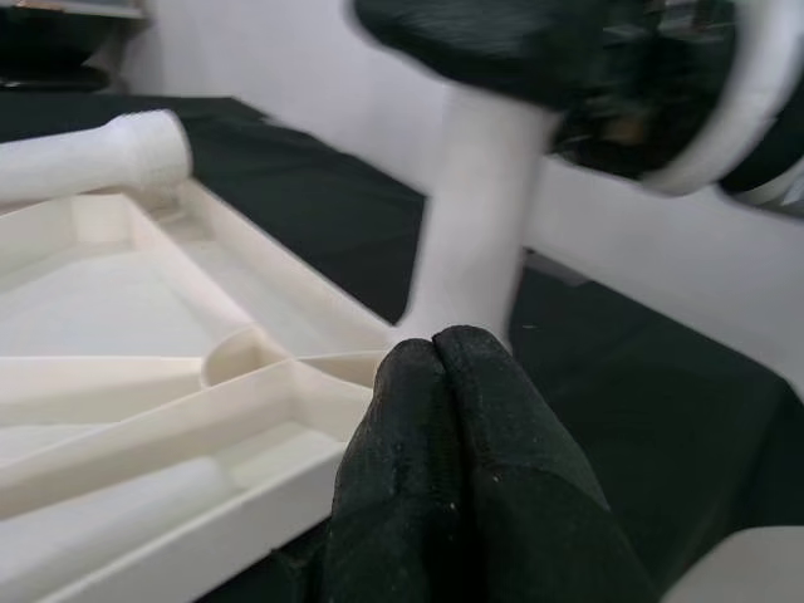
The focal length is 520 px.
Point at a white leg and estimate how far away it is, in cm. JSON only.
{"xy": [498, 135], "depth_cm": 16.0}
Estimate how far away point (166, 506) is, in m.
0.16
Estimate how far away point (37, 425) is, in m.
0.20
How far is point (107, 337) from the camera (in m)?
0.25
